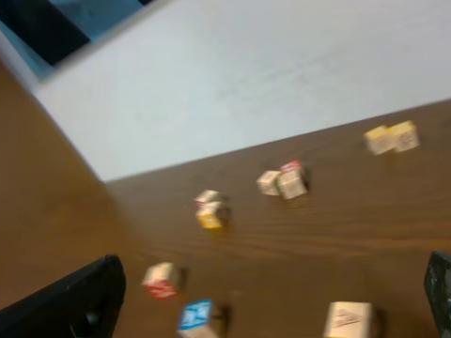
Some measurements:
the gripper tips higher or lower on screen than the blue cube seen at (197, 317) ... higher
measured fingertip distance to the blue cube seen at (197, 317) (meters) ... 0.24
